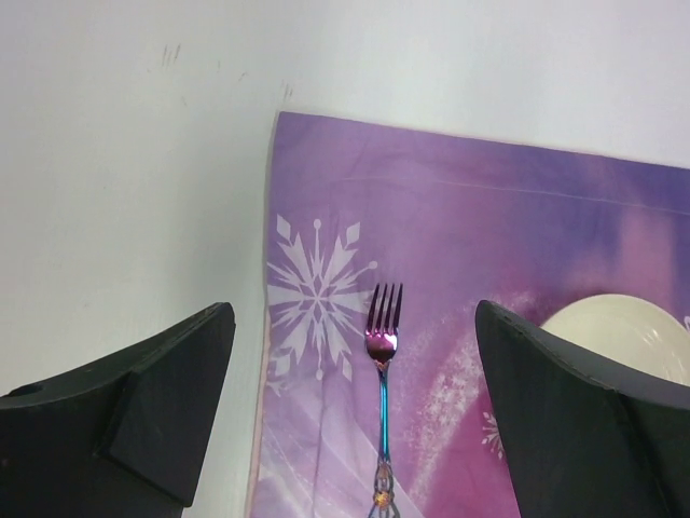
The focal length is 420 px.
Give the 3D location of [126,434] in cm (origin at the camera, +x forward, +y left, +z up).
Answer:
(8.2, 4.4, -3.4)

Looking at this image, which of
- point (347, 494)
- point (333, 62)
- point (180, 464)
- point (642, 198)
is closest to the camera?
point (180, 464)

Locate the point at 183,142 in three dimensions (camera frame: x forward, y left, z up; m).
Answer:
(0.319, 0.127, 0.089)

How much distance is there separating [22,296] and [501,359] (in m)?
0.323

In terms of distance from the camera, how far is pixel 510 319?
0.124 m

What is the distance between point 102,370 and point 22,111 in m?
0.312

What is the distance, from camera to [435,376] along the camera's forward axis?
33.6 cm

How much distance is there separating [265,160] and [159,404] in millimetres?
259

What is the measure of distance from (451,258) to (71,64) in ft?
1.069

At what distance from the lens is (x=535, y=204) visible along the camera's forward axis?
0.364 meters

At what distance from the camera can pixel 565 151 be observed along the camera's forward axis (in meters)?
0.375

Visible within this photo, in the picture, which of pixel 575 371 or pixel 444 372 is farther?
pixel 444 372

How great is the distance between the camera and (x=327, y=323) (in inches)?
12.72

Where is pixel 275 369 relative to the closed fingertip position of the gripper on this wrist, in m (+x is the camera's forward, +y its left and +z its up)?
(0.165, 0.057, -0.063)

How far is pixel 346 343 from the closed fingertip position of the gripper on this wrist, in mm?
181

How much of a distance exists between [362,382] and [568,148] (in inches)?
10.86

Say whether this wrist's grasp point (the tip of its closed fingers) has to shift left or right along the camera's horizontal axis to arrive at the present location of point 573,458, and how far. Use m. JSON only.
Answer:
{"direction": "right", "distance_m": 0.044}

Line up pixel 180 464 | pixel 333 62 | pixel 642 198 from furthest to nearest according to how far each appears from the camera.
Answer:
pixel 642 198, pixel 333 62, pixel 180 464

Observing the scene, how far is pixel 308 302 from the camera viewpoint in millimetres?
323

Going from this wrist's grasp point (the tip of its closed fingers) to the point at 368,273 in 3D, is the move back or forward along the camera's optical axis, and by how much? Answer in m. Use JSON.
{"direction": "forward", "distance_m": 0.184}

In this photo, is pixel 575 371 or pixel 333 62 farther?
pixel 333 62

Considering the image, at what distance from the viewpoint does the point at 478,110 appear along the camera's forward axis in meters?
0.365

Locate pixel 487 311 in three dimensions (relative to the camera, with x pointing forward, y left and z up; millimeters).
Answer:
(140, -46, -17)

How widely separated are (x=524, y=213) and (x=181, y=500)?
13.20 inches

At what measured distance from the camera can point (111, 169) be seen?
309 mm

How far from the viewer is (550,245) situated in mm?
363

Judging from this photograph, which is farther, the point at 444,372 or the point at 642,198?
the point at 642,198
